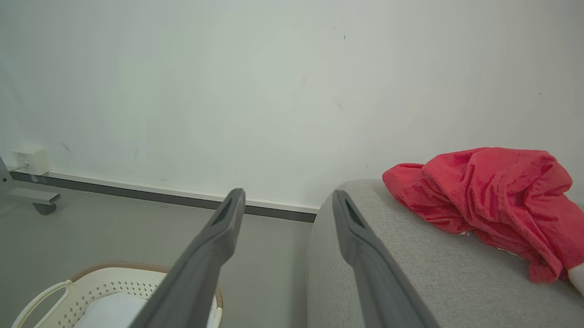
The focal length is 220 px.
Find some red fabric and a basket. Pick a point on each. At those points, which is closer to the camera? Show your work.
Red fabric: at (485, 190), depth ≈ 24.9 cm
Basket: at (132, 278), depth ≈ 45.2 cm
Depths: 24.9 < 45.2
Closer to the camera: red fabric
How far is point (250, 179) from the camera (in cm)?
76.2
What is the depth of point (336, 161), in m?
0.703
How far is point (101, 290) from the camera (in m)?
0.441
